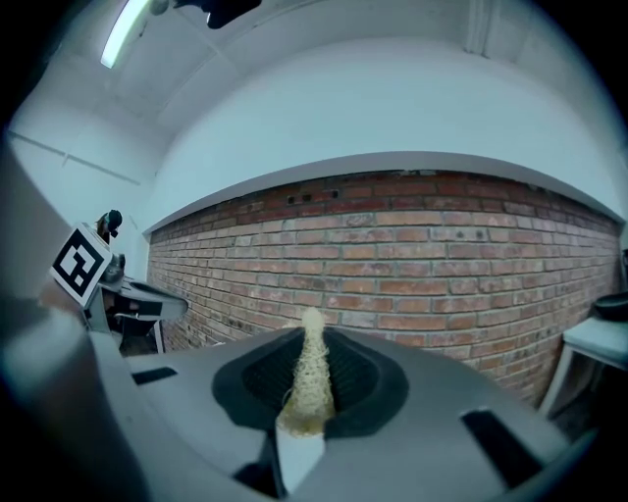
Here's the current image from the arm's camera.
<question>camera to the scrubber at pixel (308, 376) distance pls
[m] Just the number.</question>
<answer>0.09</answer>
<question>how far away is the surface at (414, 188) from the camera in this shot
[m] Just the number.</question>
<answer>0.45</answer>
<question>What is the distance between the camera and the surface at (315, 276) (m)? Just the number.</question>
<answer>0.53</answer>
